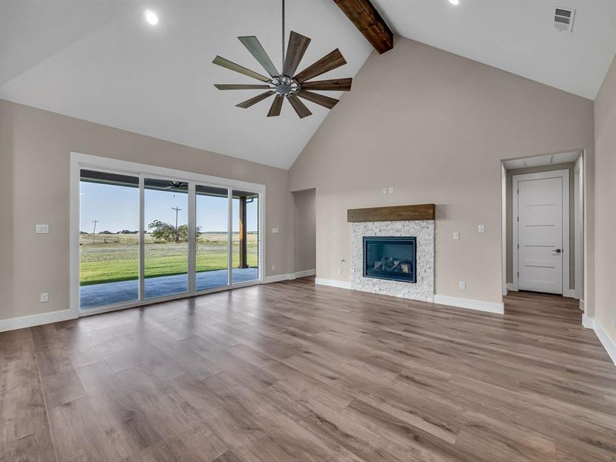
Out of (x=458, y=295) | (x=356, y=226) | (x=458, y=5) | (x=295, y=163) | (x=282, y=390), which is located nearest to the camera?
(x=282, y=390)

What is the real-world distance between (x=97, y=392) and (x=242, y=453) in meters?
1.47

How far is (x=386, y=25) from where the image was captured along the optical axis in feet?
16.6

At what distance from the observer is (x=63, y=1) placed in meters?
2.97

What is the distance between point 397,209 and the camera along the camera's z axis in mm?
5367

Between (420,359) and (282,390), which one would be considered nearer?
(282,390)

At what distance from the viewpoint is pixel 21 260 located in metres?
3.81

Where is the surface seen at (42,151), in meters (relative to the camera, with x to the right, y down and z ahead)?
(-3.79, -1.14, 3.96)

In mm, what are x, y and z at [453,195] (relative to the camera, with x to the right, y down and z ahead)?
(2541, -623, 4824)

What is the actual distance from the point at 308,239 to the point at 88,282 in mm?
5318

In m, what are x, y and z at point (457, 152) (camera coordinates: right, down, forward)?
(2.58, -1.36, 4.78)

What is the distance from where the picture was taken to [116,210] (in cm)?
475

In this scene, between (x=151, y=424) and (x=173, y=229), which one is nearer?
(x=151, y=424)

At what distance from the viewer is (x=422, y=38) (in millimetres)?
4832

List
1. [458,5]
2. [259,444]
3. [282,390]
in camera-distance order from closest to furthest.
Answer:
[259,444], [282,390], [458,5]

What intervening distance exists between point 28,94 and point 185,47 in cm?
217

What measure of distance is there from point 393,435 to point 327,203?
5.33m

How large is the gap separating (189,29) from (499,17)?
3.90 m

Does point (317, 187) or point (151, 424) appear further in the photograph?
point (317, 187)

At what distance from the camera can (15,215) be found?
375 centimetres

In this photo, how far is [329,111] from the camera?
658cm

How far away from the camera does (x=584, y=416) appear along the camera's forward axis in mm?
1919

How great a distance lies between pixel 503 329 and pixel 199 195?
18.6 feet
